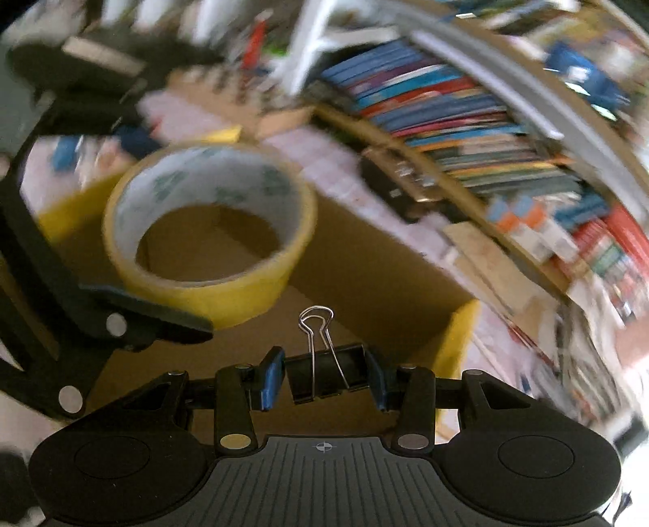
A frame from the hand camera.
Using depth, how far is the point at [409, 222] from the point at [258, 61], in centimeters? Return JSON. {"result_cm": 50.8}
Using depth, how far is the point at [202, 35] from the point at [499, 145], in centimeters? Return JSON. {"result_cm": 82.2}
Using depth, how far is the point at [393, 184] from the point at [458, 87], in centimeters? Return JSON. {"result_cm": 25.4}
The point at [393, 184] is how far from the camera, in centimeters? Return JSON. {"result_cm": 41.8}
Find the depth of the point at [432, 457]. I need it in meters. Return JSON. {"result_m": 0.050}
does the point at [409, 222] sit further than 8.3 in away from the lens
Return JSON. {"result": true}
